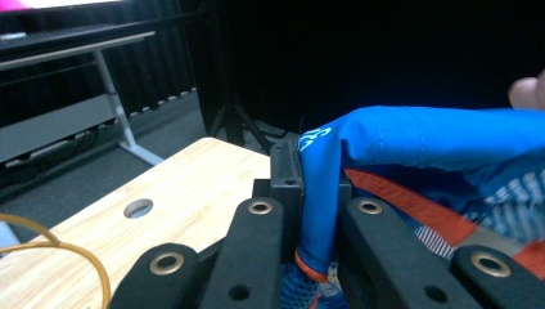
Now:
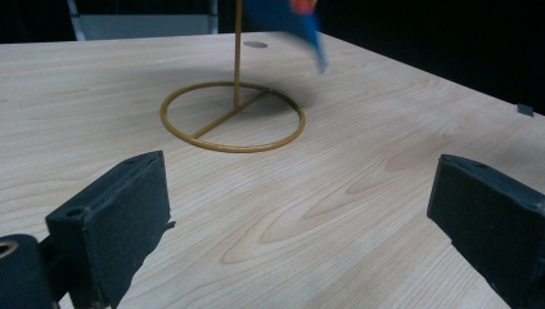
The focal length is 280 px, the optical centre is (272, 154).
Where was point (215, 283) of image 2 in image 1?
out of view
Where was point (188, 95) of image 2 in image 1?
out of view
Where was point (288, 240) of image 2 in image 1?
out of view
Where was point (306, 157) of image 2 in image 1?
out of view
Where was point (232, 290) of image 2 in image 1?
out of view
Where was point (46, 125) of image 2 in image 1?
out of view
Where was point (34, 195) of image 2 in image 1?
out of view
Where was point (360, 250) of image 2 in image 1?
out of view
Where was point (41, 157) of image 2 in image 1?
out of view
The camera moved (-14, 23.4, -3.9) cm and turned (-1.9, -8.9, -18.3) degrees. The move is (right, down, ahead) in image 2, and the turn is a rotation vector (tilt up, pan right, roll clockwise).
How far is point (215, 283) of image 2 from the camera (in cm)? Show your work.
In image 1: out of view, so can't triangulate
Depth ~ 15.5 cm
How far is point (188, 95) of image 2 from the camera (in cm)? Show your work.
In image 1: out of view, so can't triangulate
Depth ~ 34.2 cm
